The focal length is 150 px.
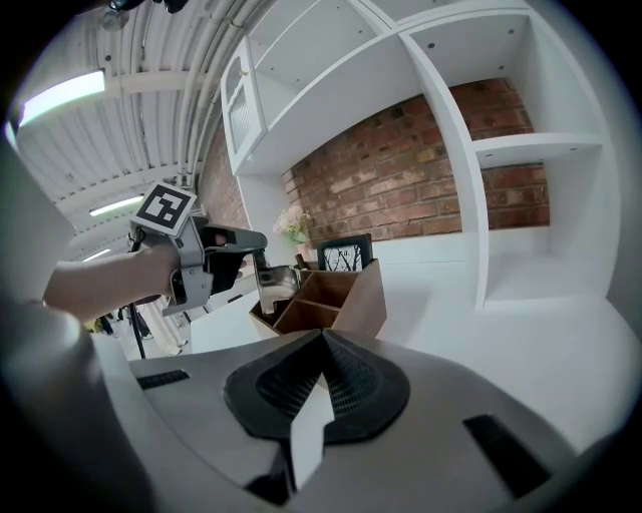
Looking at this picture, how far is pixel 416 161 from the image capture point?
405 mm

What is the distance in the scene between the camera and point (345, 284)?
22.4 centimetres

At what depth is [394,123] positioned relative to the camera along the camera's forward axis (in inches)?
15.56

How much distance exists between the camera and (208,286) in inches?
6.36

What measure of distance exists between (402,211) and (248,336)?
60.0 cm

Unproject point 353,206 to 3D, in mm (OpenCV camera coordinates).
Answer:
(131, -200, 615)

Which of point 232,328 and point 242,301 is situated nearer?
point 232,328

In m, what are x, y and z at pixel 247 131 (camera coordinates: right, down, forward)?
(-0.272, -0.444, 0.425)

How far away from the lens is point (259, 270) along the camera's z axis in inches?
9.26

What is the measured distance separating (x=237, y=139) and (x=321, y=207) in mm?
485

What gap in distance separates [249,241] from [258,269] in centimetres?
4.7

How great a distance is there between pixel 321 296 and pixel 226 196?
189.1cm

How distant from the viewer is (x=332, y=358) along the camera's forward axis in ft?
0.292

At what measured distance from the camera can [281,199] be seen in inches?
28.49

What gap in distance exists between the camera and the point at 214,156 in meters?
1.556

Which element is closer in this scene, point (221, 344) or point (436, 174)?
point (221, 344)

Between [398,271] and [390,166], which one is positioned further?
[390,166]
